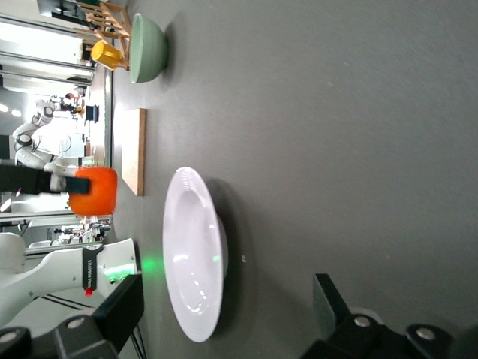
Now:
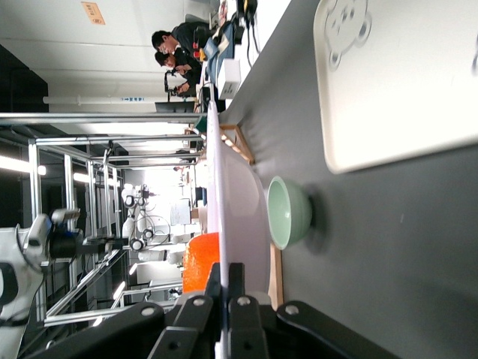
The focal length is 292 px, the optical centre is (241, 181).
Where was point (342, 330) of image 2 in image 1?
on the gripper
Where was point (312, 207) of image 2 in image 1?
[167, 49]
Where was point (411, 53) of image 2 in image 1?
out of view
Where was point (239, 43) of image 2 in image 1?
out of view
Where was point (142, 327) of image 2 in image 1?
on the gripper
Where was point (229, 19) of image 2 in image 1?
out of view
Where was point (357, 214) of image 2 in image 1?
[190, 26]
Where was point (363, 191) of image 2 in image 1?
[194, 2]
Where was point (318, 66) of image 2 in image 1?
out of view
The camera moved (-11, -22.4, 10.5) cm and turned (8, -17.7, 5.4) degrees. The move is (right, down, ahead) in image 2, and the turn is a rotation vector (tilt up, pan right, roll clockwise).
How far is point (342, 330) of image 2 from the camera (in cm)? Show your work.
Match in image 1: it moves with the camera, so can't triangulate
Depth by eye: about 9.8 cm
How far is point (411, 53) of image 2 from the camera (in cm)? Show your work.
Match in image 1: out of view, so can't triangulate
Depth by eye: about 28.8 cm
